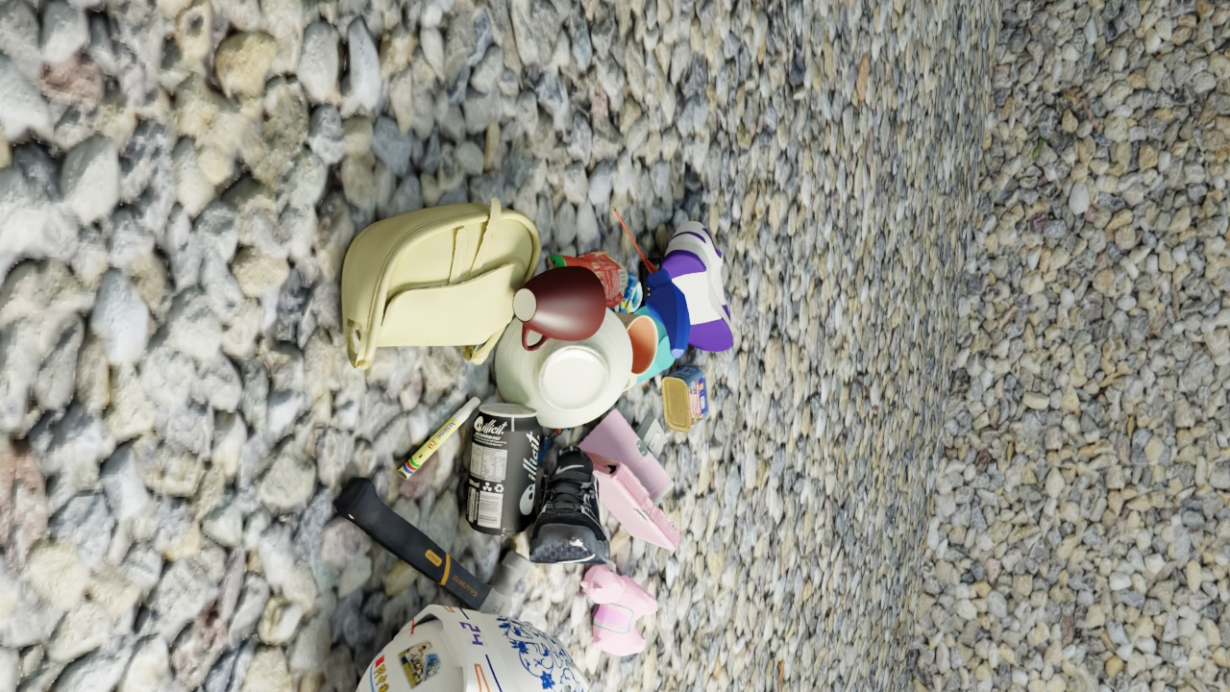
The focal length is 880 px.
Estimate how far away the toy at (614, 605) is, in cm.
131.6
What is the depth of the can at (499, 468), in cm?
105.8
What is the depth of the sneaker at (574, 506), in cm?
110.6
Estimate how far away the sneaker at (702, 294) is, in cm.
139.2
